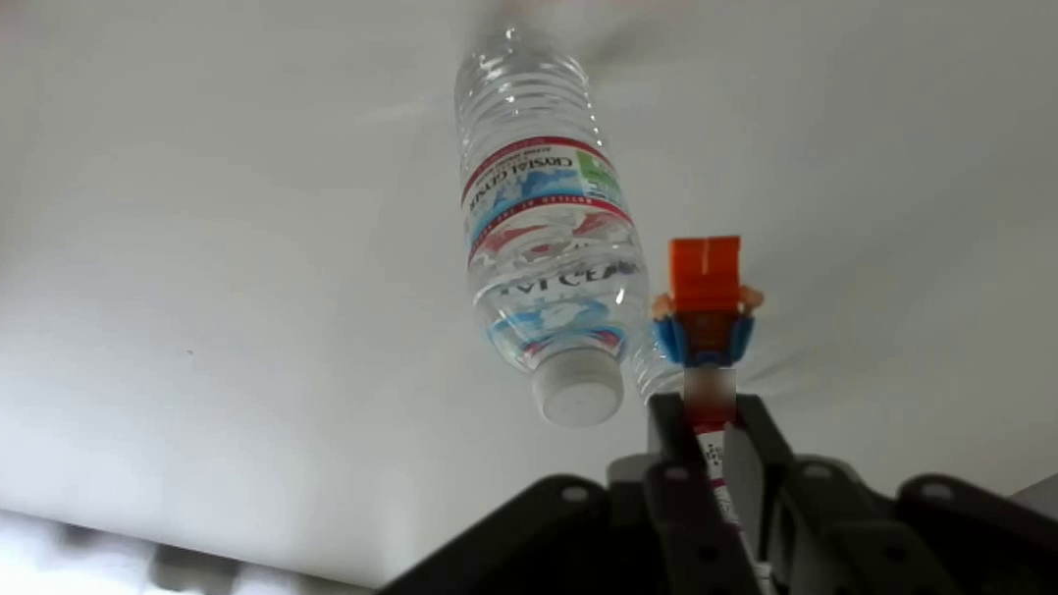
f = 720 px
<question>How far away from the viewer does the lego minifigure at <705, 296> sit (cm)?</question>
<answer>Roughly 16.3 cm.</answer>
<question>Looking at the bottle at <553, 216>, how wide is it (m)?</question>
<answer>Close to 0.058 m.</answer>
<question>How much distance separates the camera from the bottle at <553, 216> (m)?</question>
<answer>Somewhere near 0.240 m.</answer>
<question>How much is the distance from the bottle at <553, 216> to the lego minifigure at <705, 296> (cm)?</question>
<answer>Close to 9.2 cm.</answer>
